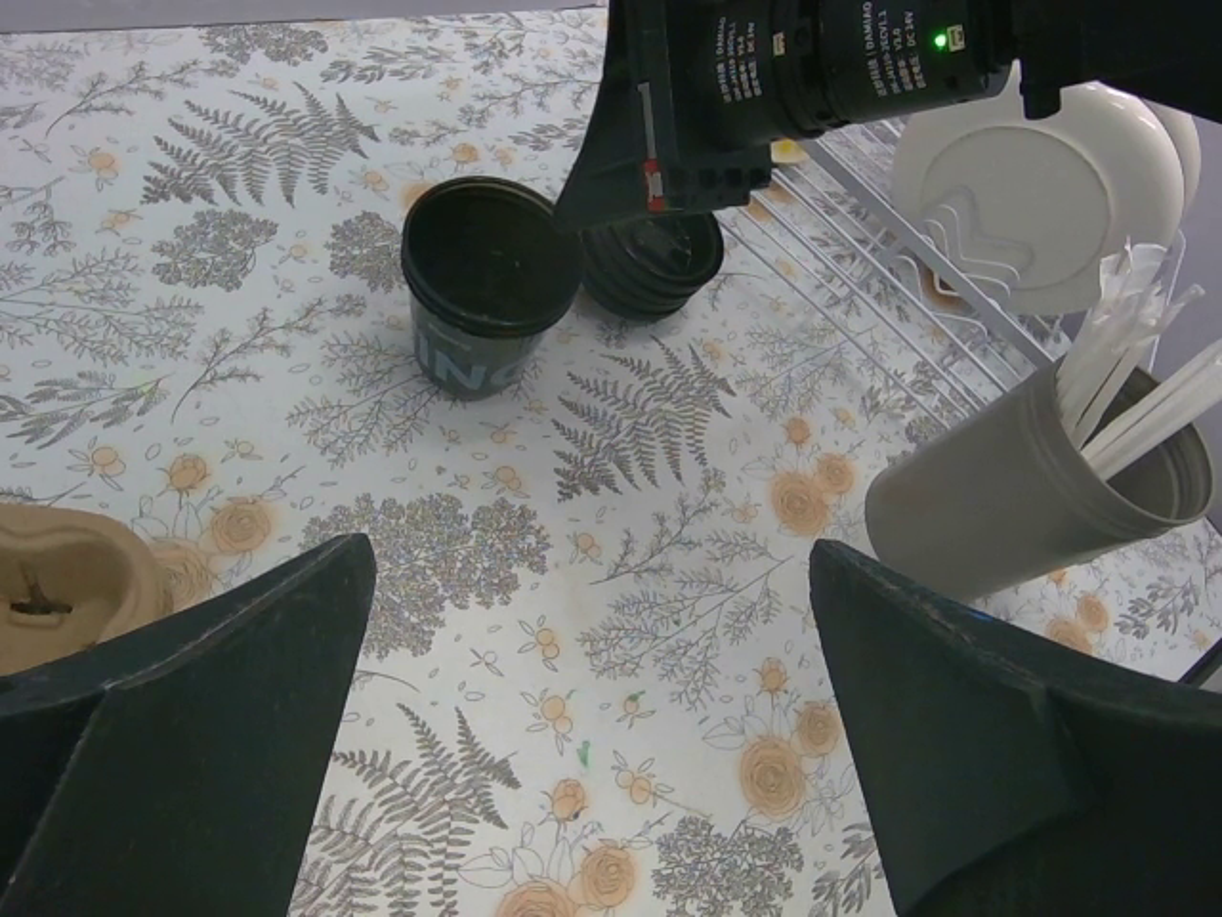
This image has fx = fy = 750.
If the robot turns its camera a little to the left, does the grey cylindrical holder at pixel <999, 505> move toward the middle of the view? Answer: No.
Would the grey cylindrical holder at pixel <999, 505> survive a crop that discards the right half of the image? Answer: No.
